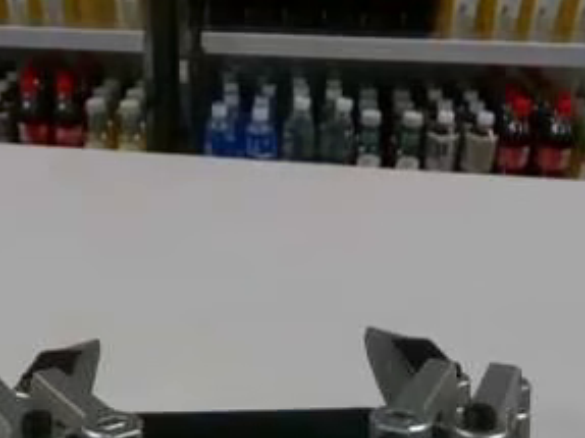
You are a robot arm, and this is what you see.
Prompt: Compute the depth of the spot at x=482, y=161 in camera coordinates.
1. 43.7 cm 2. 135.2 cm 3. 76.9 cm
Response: 2.

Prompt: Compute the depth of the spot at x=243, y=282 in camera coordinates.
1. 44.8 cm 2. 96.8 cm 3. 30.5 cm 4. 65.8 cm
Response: 1.

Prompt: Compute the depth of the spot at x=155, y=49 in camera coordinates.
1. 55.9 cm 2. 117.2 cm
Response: 2.

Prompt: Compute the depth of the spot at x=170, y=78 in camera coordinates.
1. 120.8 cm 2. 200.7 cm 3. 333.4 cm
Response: 1.

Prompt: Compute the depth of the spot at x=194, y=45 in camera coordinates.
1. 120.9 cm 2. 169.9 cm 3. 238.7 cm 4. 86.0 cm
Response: 1.

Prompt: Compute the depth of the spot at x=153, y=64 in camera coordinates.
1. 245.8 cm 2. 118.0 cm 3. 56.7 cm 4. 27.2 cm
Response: 2.

